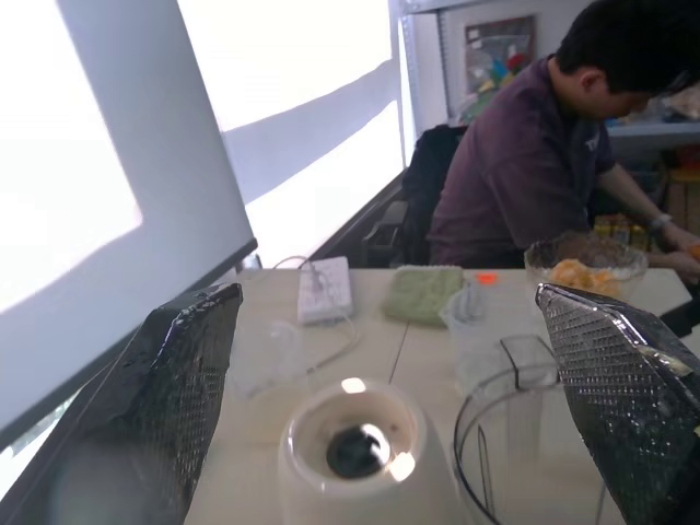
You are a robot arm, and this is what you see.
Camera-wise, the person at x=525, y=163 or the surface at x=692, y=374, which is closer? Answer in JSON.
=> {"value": "surface at x=692, y=374"}
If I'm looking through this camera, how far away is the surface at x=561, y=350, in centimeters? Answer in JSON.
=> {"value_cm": 9.4}
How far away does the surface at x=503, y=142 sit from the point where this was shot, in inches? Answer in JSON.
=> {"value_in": 34.1}
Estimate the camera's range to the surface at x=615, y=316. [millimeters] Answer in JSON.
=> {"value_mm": 76}
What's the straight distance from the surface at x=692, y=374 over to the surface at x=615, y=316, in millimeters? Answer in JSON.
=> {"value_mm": 16}
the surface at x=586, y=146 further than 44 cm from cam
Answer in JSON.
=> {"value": true}
